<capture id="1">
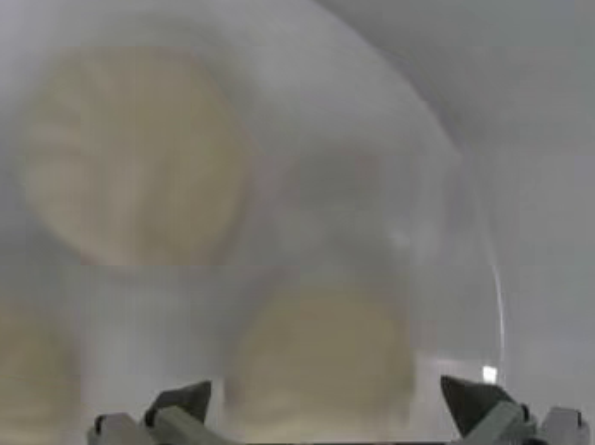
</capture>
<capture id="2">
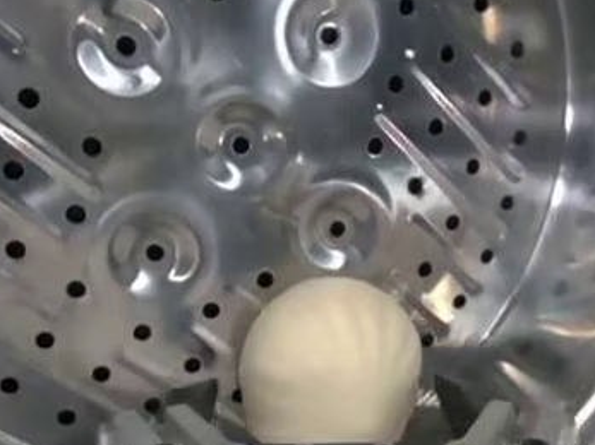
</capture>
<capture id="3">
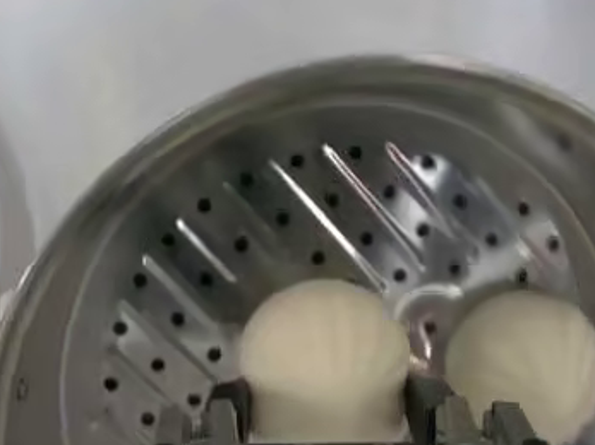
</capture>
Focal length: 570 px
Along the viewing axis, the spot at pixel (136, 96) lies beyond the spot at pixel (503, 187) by 5 inches.
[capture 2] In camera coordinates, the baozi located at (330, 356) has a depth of 9 inches.
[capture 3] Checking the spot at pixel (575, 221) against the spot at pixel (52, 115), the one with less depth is the spot at pixel (575, 221).
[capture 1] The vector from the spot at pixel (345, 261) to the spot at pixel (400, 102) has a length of 3 inches.
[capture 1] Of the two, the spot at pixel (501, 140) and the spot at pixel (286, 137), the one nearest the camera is the spot at pixel (286, 137).
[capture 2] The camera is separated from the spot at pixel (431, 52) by 9 inches.
